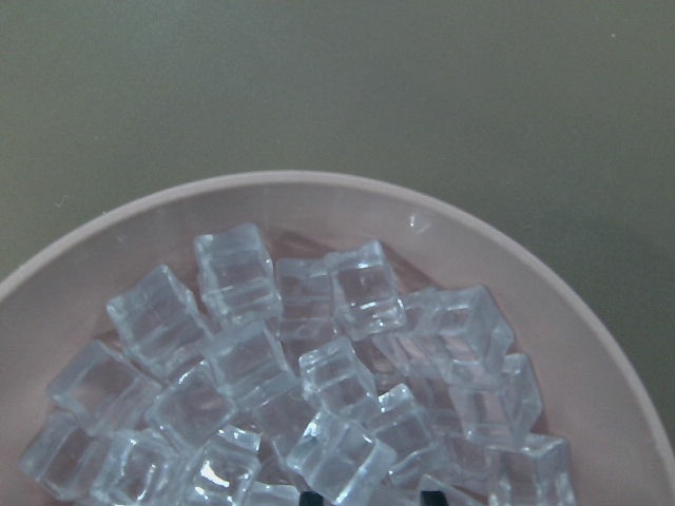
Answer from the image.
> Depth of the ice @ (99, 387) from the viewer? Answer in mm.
It's about 158 mm away.
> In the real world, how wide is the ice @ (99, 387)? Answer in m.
About 0.028 m, judging by the image.
